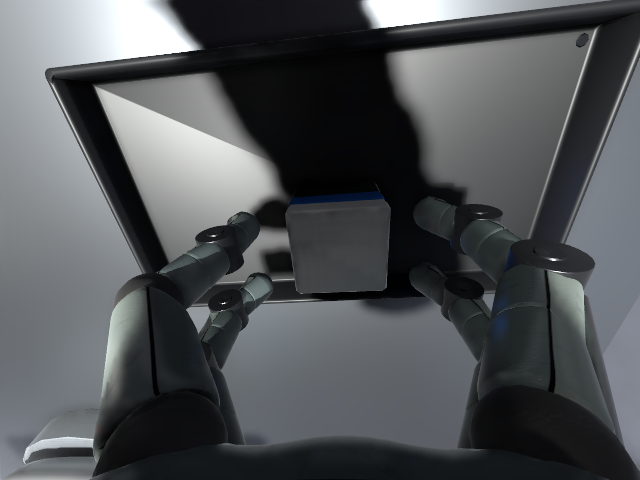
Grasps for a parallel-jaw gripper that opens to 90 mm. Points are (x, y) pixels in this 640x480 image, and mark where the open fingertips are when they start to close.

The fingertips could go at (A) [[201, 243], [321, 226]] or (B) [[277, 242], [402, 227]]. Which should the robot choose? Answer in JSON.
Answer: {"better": "B", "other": "finger_hits_object"}

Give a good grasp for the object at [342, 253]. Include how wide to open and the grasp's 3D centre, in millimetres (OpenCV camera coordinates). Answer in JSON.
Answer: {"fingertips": [[278, 232], [398, 225]], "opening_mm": 73, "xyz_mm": [11, -7, 156]}

